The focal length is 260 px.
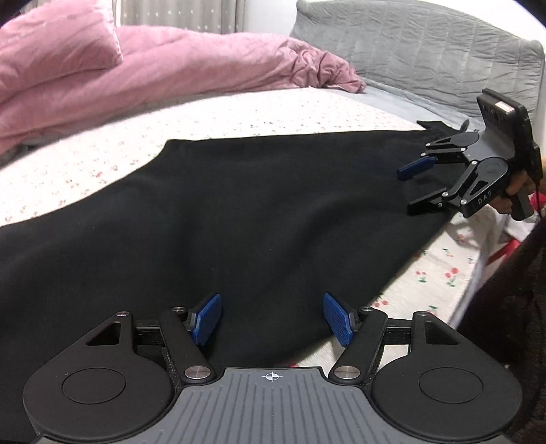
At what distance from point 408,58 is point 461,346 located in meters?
1.464

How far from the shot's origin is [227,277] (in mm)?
165

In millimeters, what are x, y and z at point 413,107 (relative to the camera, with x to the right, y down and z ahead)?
(625, -570, 903)

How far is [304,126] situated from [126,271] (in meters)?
0.408

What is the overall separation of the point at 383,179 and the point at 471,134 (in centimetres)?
15.7

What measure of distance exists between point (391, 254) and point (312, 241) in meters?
0.067

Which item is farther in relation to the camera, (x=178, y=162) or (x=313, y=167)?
(x=313, y=167)

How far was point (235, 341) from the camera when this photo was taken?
0.413 feet

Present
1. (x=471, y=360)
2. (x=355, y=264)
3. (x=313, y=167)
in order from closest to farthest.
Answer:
1. (x=471, y=360)
2. (x=355, y=264)
3. (x=313, y=167)

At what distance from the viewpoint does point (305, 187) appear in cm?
25.4

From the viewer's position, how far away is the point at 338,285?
0.168m

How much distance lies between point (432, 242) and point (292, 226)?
0.141m

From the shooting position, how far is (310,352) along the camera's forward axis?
124 millimetres

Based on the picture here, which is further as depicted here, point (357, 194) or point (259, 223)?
point (357, 194)

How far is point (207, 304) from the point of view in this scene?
0.120 metres

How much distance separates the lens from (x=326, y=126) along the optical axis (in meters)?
0.467

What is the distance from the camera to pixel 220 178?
0.811 ft

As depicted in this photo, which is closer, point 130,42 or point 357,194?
point 357,194

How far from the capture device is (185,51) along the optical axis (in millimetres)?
536

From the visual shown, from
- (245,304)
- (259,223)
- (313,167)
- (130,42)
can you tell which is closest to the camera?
(245,304)

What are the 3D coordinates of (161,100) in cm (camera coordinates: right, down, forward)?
(-29.9, -36.1, 56.0)

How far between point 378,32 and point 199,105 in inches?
49.17

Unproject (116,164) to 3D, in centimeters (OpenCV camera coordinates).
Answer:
(-22.6, -10.3, 30.6)
